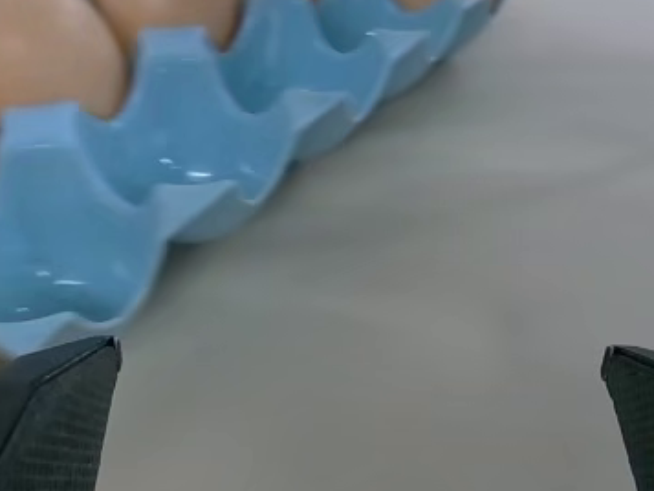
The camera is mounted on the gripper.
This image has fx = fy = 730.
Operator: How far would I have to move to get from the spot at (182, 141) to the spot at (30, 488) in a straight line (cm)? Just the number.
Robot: 14.0
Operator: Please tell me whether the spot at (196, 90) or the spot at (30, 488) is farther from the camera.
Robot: spot at (196, 90)
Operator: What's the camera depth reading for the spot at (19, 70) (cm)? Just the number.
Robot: 18.7
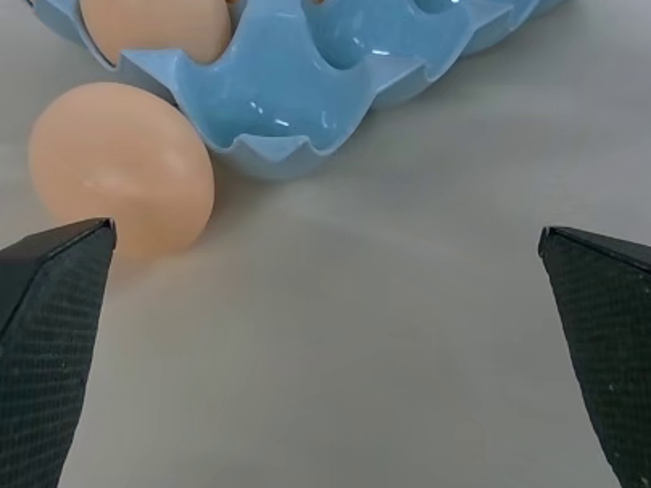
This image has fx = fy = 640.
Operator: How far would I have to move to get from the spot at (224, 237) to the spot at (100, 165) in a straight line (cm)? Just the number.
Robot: 4.1
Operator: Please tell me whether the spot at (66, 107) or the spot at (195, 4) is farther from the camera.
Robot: spot at (195, 4)
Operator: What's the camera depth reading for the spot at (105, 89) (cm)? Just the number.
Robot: 14.9
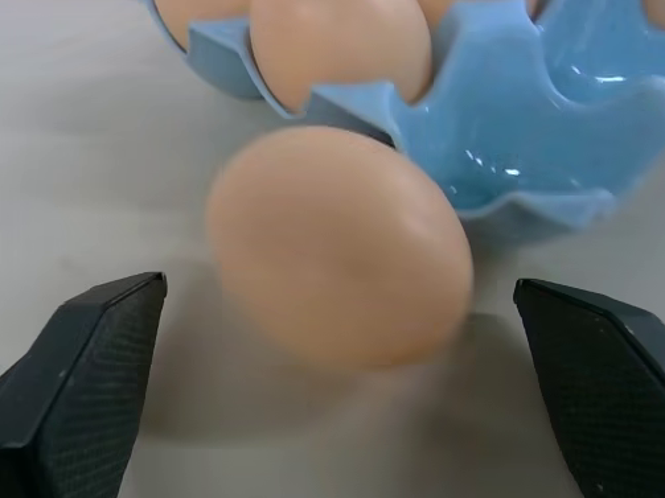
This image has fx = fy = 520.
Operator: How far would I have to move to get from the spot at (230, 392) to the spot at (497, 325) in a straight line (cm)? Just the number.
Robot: 5.4
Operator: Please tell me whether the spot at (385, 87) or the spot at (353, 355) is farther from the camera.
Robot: spot at (385, 87)
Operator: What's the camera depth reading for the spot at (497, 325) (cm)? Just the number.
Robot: 10.6
